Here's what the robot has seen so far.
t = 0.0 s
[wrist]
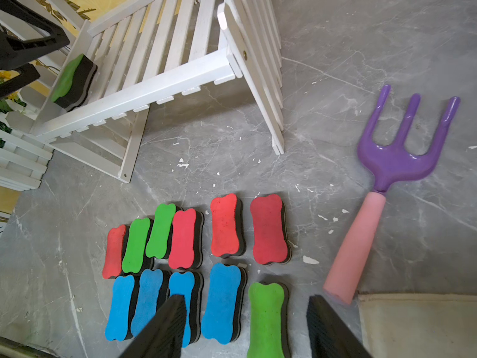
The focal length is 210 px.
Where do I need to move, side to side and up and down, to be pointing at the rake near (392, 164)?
Right 6.0 in, then up 0.3 in
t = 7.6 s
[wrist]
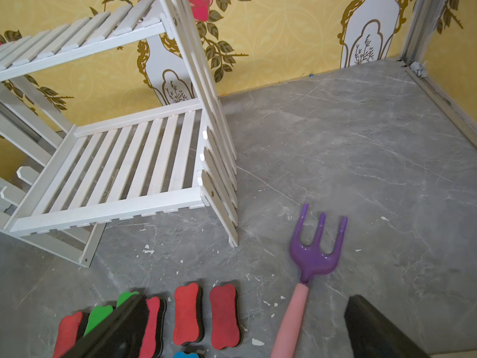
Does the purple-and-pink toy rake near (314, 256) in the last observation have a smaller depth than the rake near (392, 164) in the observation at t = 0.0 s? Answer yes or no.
No
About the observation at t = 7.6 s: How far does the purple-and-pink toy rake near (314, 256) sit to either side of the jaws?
Right 4.1 in
